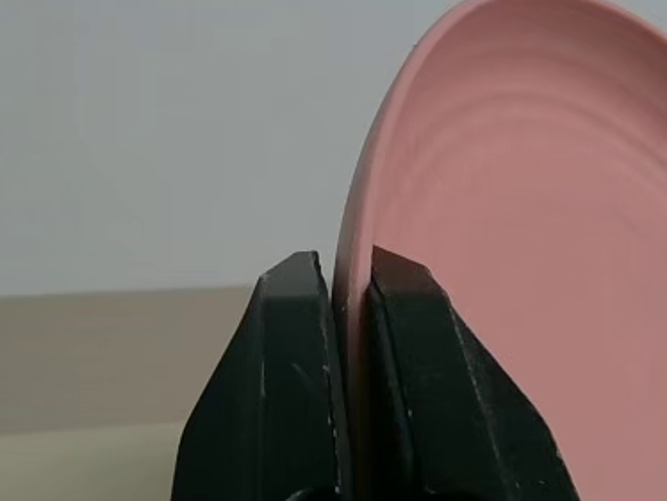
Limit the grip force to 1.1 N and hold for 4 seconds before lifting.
If I'm looking through this camera, how far away is the pink plate near (592, 318)?
16.0 centimetres
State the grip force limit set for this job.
The grip force limit is 1.1 N.
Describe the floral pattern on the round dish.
No floral pattern; it's plain.
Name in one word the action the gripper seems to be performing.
Grasping
From the camera's point of view, is the point at (280, 391) or the point at (594, 238) farther away?
the point at (594, 238)
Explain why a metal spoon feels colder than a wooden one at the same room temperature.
Metal conducts heat away from your hand faster than wood does.
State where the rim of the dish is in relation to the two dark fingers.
The rim of the dish is between the two dark fingers.
